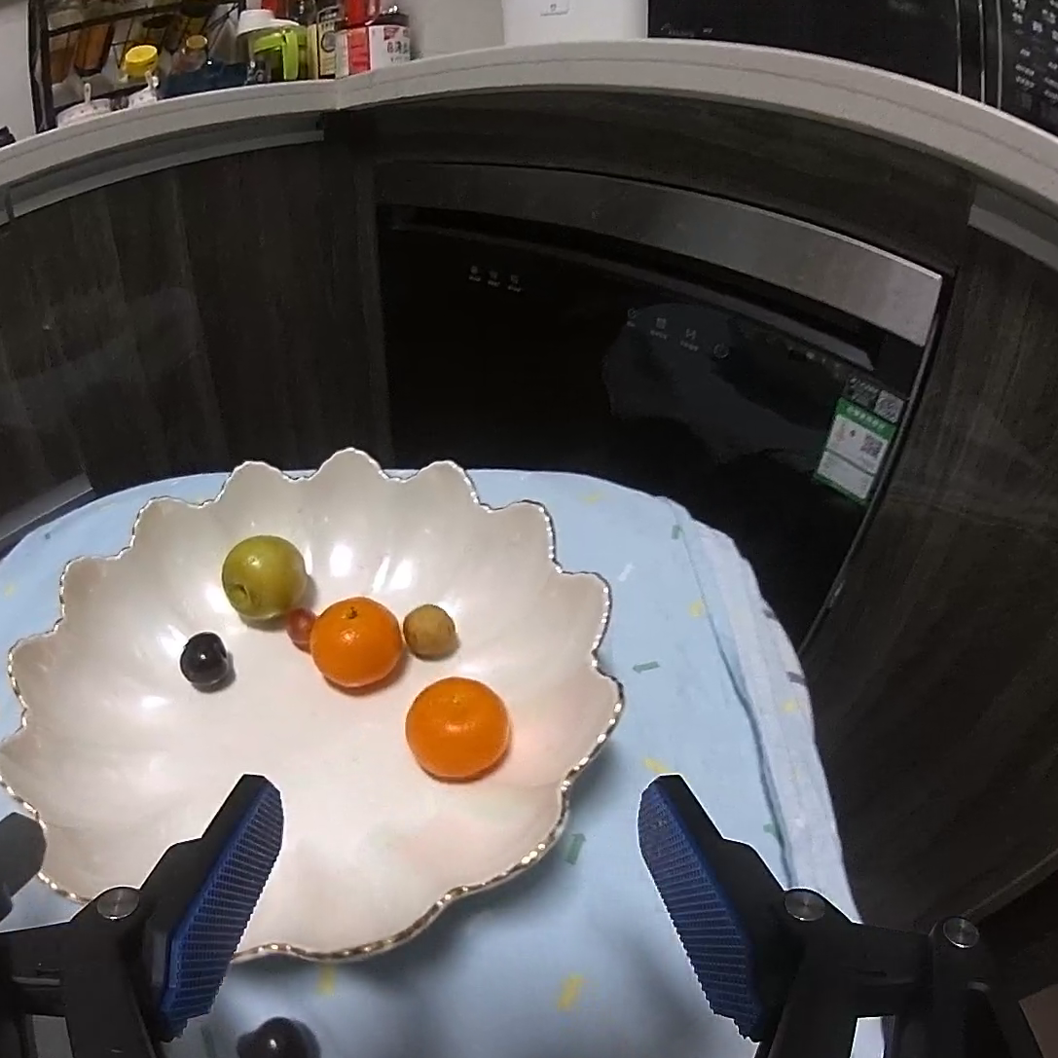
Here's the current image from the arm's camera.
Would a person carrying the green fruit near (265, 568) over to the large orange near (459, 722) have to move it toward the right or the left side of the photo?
right
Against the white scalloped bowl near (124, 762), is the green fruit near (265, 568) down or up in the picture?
up
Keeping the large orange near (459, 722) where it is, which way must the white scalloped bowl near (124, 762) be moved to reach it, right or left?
right
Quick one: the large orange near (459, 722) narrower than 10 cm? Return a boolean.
true
